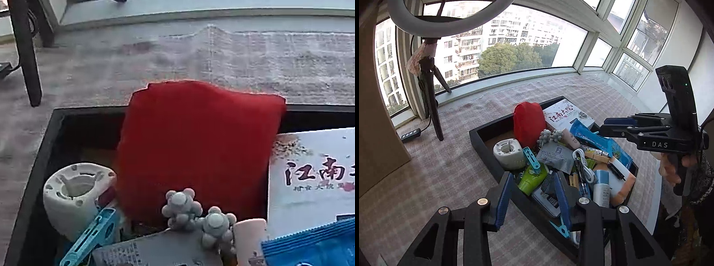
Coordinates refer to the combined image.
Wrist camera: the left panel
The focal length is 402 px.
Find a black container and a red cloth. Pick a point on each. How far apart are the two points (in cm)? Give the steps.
Black container: at (20, 219), depth ≈ 27.0 cm
Red cloth: at (195, 148), depth ≈ 26.2 cm
Difference across the image ≈ 13.5 cm
Depth difference = 27.0 − 26.2 = 0.8 cm
Straight-line distance = √(difference across the image² + depth difference²) = √(13.5² + 0.8²) = 13.5 cm
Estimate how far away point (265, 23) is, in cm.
43.3
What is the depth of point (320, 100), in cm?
36.1
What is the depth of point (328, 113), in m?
0.29
